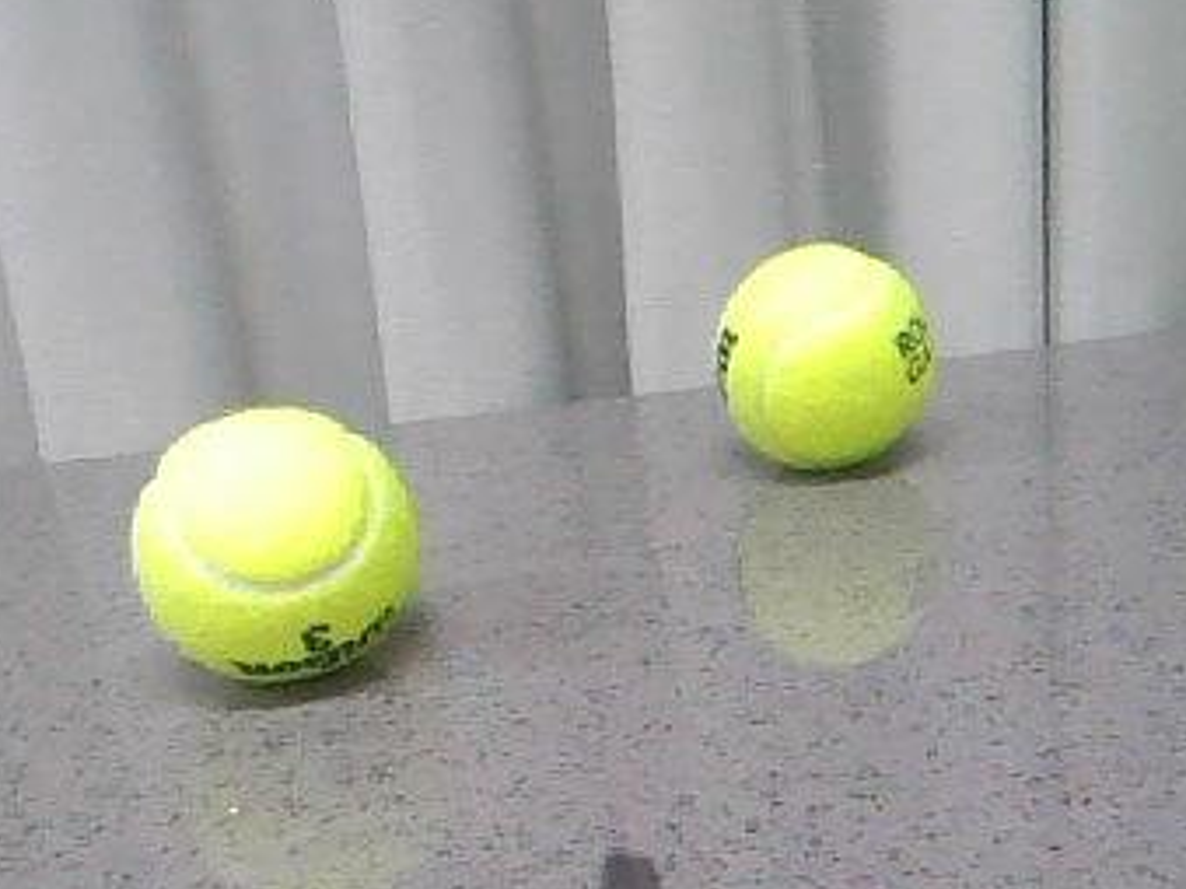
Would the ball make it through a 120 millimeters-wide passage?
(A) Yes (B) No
A
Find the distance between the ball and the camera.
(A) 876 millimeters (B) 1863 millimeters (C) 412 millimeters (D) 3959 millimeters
C
